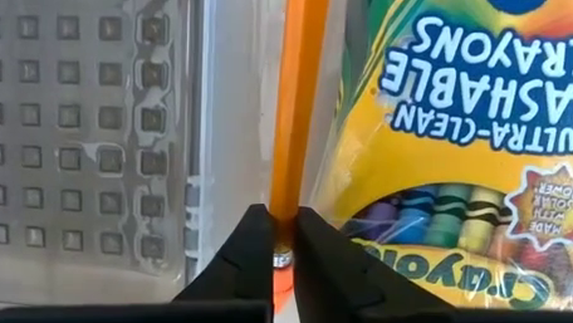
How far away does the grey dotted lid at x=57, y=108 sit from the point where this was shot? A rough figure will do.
16 centimeters.
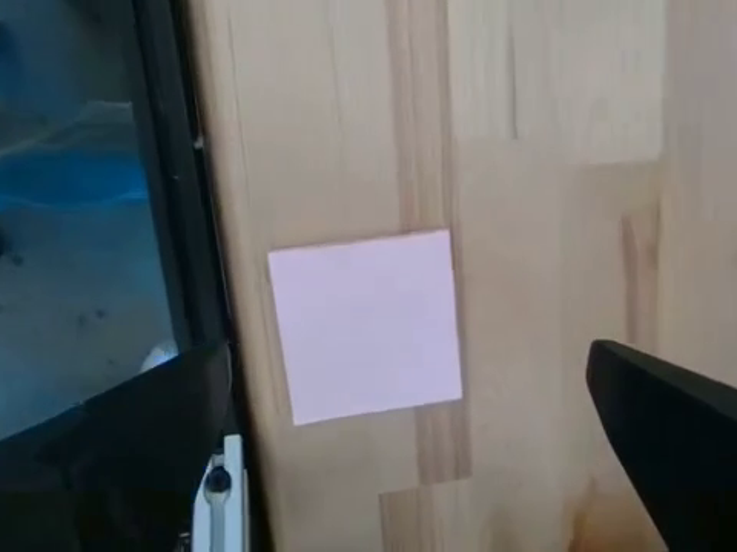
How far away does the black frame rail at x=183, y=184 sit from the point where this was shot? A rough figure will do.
19 centimeters.
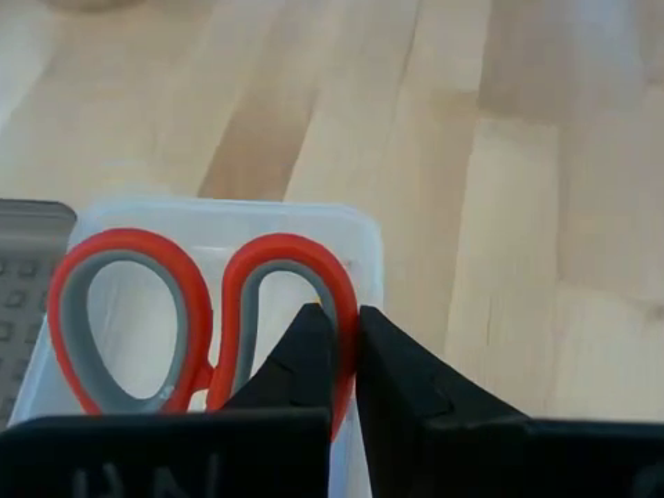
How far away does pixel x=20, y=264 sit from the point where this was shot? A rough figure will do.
22 centimeters.
